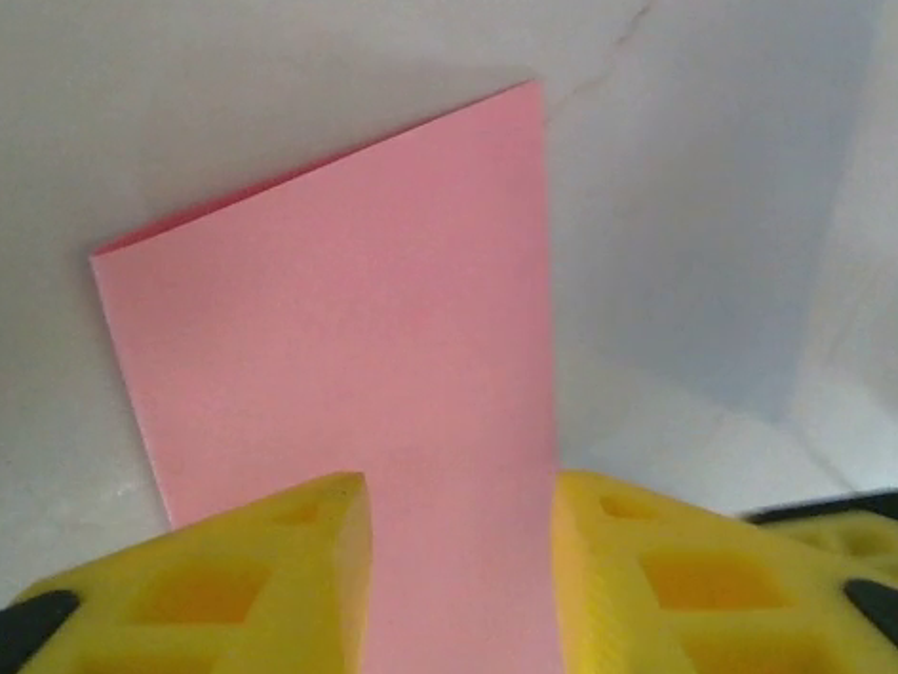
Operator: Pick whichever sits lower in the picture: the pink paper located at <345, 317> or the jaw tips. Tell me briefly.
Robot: In the picture, the jaw tips appear lower than the pink paper located at <345, 317>.
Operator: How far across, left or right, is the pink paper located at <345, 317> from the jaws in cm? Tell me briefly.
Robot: 2.0 centimetres to the left, roughly.
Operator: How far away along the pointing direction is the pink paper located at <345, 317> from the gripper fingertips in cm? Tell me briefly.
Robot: Still 4.7 centimetres.
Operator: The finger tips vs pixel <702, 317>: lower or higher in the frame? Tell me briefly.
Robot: In the frame, the finger tips appear lower than pixel <702, 317>.
